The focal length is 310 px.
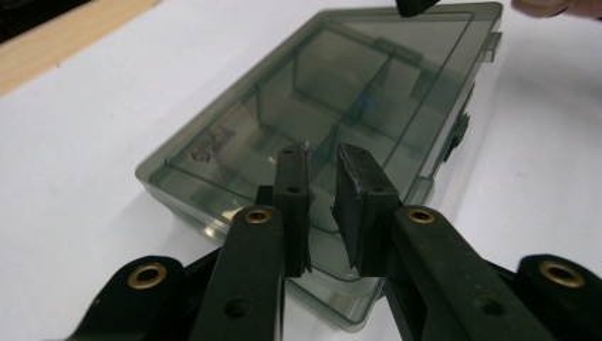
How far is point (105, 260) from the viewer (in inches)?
7.03

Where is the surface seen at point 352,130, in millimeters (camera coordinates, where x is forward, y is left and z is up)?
(238, -40, 31)

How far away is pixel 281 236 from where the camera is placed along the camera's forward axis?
6.9cm

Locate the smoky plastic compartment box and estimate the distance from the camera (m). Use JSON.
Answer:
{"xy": [298, 107], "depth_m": 0.246}

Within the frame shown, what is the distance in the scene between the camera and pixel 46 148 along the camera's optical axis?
21.8cm

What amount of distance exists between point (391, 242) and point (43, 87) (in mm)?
301

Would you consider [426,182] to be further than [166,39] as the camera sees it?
No

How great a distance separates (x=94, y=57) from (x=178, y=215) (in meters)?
0.187

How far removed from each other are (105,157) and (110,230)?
5.9cm

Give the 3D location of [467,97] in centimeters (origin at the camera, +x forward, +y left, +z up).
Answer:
(22.0, -12.0, 5.3)

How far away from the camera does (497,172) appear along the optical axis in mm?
231

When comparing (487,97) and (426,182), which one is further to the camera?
(487,97)

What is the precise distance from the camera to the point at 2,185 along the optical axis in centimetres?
20.1

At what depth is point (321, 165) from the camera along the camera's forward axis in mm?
216

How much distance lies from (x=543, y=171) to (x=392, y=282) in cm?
22.7

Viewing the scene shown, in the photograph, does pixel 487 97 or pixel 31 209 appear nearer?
pixel 31 209

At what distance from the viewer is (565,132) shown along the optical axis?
25.8 cm

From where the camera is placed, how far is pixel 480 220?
207 millimetres
